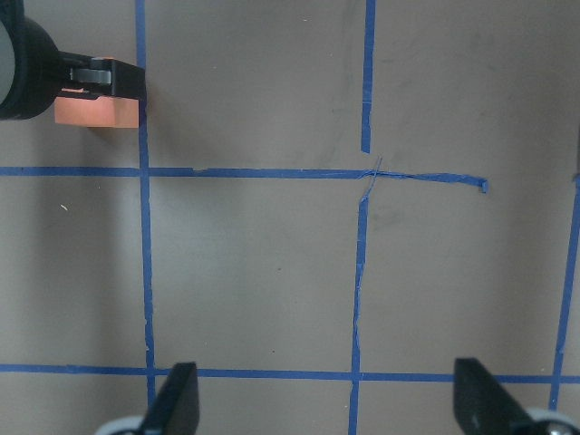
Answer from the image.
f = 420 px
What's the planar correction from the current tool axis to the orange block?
19.9 centimeters left, 13.4 centimeters up.
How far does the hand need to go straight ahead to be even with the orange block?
Roughly 27.6 centimeters.
